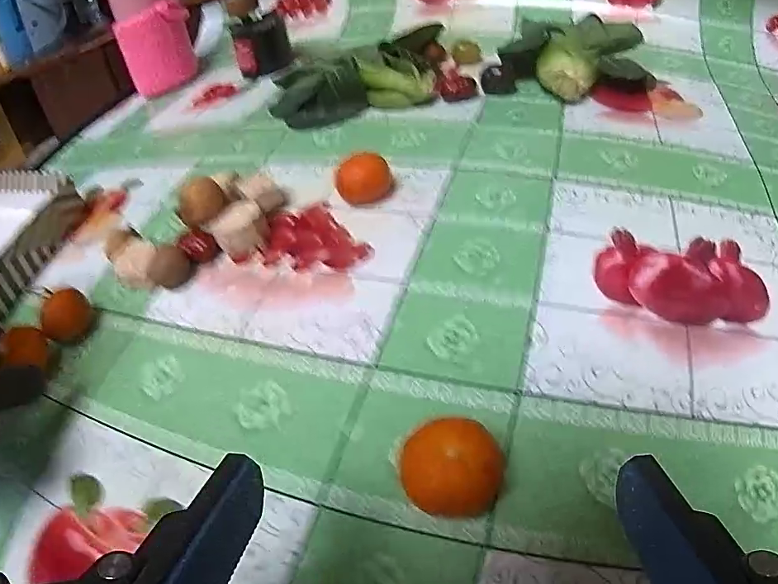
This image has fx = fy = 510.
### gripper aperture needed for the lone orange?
The breadth of the lone orange is about 3.4 centimetres.

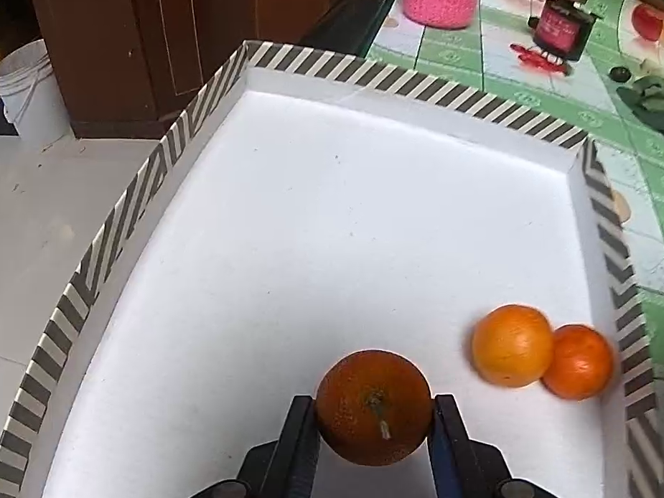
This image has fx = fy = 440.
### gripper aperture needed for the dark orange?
The breadth of the dark orange is about 3.1 centimetres.

